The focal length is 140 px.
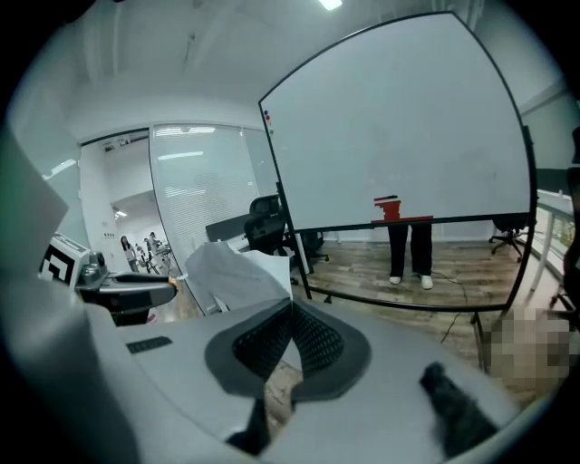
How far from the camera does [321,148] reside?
0.571 m

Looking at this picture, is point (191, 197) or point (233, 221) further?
point (233, 221)

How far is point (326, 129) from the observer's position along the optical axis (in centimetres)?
52.2

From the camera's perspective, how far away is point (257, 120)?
2046mm

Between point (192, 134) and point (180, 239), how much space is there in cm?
135.0

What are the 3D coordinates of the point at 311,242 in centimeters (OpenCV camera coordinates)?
(26.1, 15.0, 182.2)

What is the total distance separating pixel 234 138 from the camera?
1.738 meters

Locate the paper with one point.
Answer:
(231,272)

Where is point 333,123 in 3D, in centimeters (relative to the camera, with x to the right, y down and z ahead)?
(18.3, -47.0, 49.3)

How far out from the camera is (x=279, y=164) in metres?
0.761

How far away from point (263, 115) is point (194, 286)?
179.5 centimetres

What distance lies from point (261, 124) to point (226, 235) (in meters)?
2.079

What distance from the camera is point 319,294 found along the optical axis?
1333 mm

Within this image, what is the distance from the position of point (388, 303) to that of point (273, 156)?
3.477 ft

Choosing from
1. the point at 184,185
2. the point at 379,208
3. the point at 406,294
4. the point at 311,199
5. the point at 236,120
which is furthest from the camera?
the point at 236,120

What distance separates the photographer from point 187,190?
1313 millimetres

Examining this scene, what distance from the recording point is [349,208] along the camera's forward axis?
0.586m

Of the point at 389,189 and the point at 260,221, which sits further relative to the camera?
the point at 260,221
